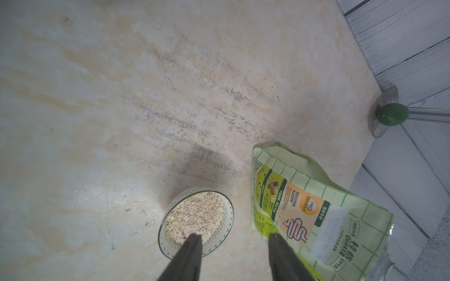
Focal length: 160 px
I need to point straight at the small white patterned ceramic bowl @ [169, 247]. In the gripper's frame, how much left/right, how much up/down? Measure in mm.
left: 88 mm, then down: 140 mm

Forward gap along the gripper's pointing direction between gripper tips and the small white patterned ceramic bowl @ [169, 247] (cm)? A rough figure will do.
8 cm

